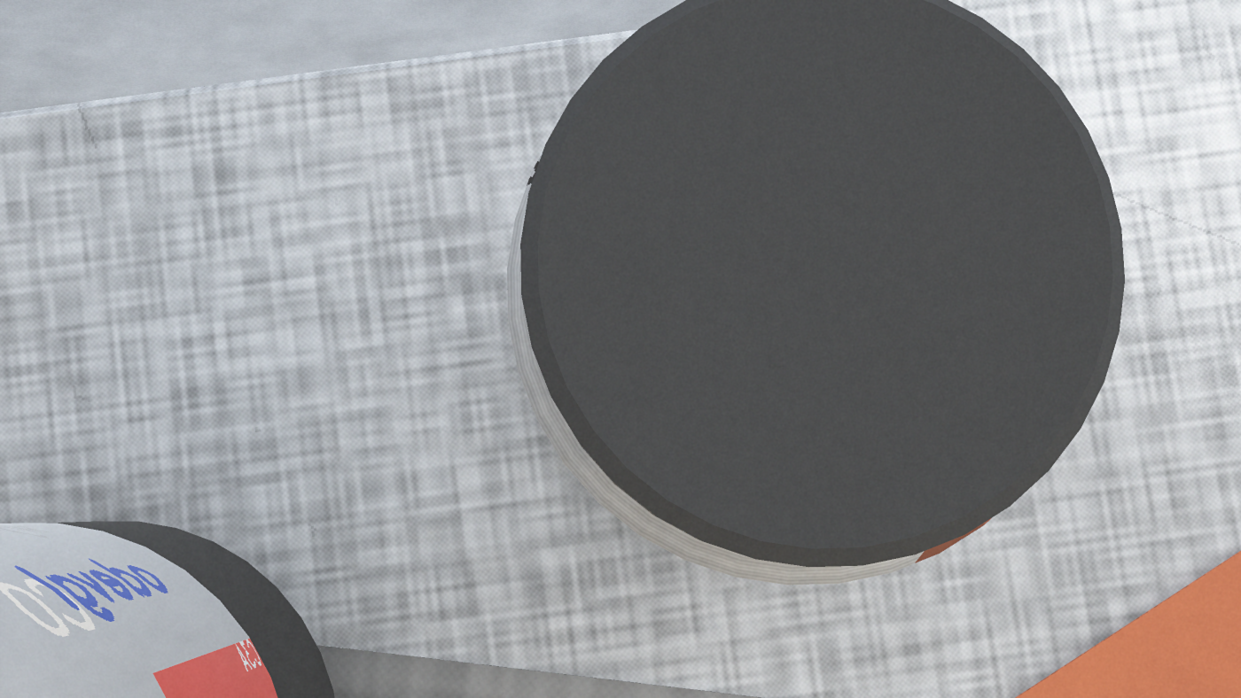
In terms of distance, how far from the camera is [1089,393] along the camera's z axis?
0.502 feet

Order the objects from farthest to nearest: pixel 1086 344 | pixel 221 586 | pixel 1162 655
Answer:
pixel 1162 655 > pixel 221 586 > pixel 1086 344

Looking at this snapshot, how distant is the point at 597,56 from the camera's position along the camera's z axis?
288 millimetres

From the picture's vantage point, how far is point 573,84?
0.942 ft

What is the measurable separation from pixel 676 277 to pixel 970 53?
1.60 inches

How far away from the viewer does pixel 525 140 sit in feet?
0.938

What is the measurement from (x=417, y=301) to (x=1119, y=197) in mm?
142

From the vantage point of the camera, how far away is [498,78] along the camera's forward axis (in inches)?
11.31

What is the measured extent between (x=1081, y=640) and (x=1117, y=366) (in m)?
0.054

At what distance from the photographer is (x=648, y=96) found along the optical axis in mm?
155

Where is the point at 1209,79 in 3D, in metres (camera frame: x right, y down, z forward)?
(0.119, -0.055, 0.288)

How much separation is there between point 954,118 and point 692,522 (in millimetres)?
52

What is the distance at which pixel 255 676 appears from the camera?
22.7 centimetres

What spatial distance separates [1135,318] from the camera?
0.282 meters

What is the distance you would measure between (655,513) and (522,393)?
0.428 ft

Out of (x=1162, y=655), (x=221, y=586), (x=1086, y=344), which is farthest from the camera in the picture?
(x=1162, y=655)

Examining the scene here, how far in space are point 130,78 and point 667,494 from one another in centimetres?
51.8

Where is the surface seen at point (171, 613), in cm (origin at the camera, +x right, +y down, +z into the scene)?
(-6.6, 3.9, 21.0)

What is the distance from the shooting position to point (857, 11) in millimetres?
157

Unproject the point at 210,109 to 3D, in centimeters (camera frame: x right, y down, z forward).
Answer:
(-8.2, -4.8, 28.6)

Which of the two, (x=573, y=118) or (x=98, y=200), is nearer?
(x=573, y=118)

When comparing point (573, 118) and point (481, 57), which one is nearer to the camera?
point (573, 118)

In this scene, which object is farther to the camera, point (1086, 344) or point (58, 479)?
point (58, 479)
